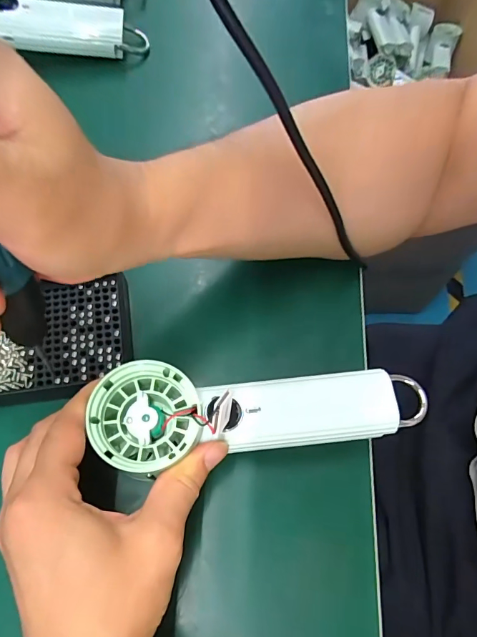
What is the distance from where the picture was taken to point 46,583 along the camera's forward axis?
0.474 ft

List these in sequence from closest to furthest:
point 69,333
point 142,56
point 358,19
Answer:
point 69,333 → point 142,56 → point 358,19

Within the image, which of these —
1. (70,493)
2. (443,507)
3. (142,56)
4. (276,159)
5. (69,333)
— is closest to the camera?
(70,493)

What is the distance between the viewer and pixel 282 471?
0.26m

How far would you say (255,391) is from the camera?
23.8 centimetres

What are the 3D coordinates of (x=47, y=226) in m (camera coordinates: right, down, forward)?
(-0.066, -0.029, 0.143)

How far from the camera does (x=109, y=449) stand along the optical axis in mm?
206

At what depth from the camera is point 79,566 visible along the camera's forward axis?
0.15 metres

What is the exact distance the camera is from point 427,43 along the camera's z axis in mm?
1263

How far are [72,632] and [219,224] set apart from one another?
0.663ft

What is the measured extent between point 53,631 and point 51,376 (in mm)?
161

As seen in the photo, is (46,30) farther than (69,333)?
Yes

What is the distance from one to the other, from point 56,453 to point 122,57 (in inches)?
15.44

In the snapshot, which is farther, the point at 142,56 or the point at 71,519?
the point at 142,56

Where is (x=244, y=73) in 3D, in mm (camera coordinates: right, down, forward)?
(2, -219, 439)

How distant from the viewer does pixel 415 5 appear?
1193 millimetres

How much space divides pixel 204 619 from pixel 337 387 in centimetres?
16.1

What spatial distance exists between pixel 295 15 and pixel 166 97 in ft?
0.47

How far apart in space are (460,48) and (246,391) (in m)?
1.30

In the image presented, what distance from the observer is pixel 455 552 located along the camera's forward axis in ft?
1.17

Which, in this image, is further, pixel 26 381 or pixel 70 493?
pixel 26 381

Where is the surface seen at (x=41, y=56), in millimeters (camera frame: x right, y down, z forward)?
(-188, -235, 425)

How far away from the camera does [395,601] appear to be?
13.29 inches
